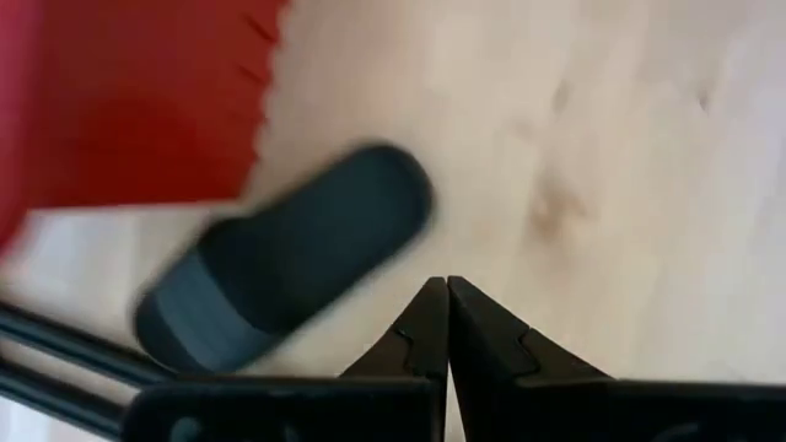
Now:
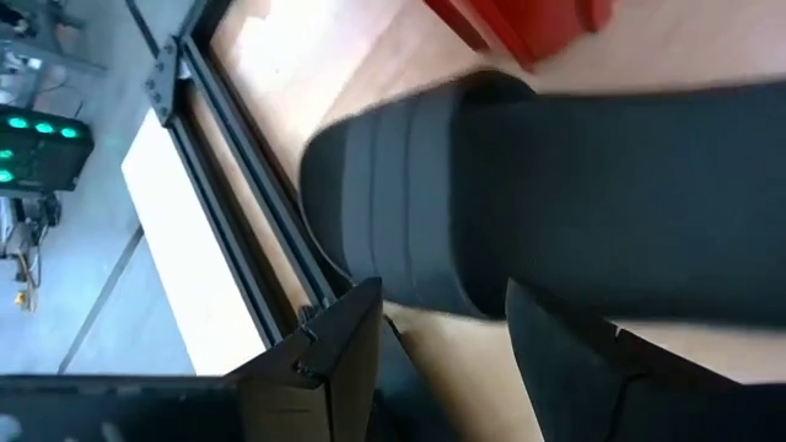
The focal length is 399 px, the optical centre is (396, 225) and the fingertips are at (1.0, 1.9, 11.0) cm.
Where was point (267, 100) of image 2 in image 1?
[64, 305]
